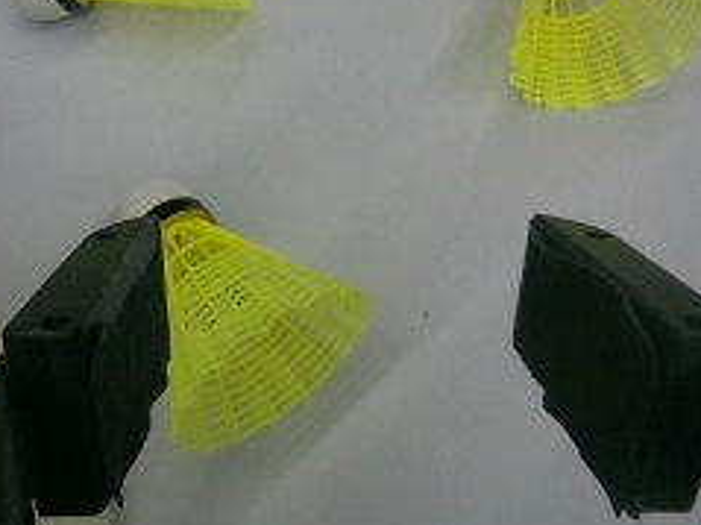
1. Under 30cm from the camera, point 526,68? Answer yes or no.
Yes
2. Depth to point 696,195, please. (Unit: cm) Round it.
It's 24cm away.
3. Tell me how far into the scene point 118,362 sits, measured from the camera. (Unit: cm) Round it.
8cm from the camera.
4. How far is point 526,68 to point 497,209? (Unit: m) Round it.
Around 0.05m.
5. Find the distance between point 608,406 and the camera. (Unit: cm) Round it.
The depth is 9cm.
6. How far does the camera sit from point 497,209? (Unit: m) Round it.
Maybe 0.23m.
